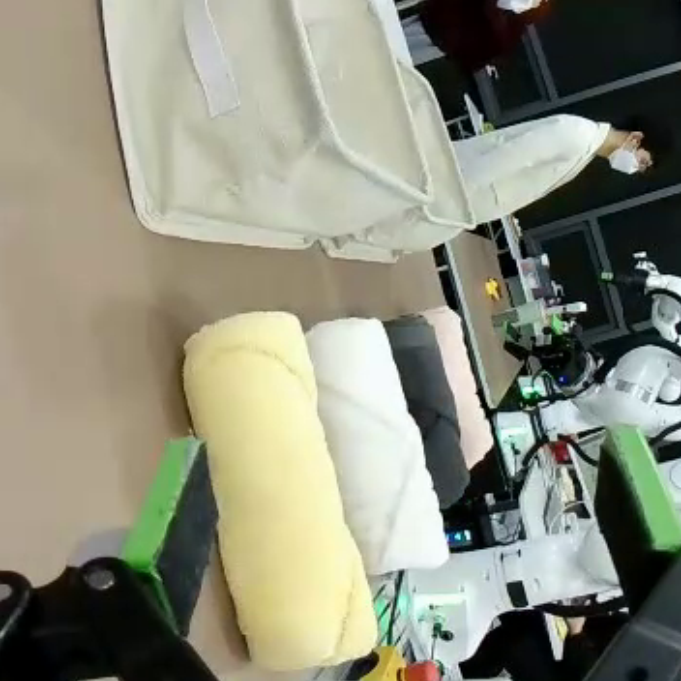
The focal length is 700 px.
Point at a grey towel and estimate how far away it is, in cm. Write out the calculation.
Location: (411, 335)
Edge pixels: (405, 318), (459, 498)
Apparent size = √((459 − 405)² + (498 − 318)²) = 188 px
True size ≈ 20.5 cm
Depth = focal length × true size ÷ apparent size = 700 × 20.5 ÷ 188 = 76.3 cm
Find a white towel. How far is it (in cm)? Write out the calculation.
Location: (389, 500)
Edge pixels: (343, 320), (406, 567)
Apparent size = √((406 − 343)² + (567 − 320)²) = 255 px
True size ≈ 20.7 cm
Depth = focal length × true size ÷ apparent size = 700 × 20.7 ÷ 255 = 56.8 cm
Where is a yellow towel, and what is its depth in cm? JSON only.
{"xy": [291, 558], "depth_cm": 36.7}
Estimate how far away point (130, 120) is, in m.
0.421
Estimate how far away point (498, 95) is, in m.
4.253
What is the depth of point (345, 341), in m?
0.549
